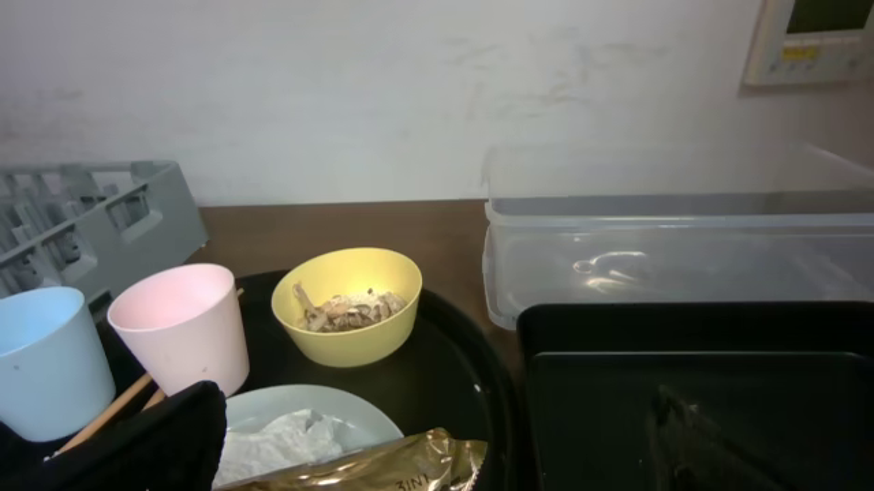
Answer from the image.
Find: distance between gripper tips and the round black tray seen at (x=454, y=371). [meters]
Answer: 0.243 m in a straight line.
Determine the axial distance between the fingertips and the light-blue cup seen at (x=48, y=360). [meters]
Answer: 0.143 m.
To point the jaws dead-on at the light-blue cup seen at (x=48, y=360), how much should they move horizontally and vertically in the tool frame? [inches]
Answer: Move 9.4 in left and 4.2 in down.
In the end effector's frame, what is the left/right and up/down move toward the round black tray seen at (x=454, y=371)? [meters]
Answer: Go 0.014 m right and 0.152 m down.
